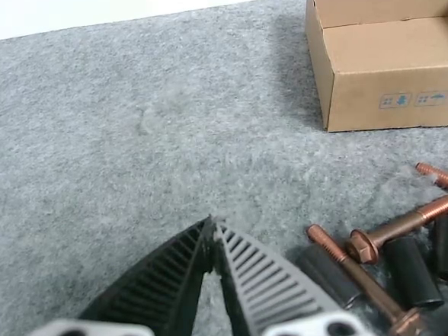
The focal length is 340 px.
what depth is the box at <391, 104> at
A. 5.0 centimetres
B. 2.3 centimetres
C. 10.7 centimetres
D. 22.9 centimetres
D.

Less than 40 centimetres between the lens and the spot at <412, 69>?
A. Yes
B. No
A.

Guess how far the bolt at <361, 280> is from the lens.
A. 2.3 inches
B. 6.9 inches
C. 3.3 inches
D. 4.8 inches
B.

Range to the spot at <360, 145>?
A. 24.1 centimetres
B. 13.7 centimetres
A.

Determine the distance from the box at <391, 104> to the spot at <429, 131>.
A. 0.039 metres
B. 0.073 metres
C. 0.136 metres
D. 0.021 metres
A.

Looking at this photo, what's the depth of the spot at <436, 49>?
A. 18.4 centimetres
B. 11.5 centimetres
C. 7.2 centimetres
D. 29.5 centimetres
D.

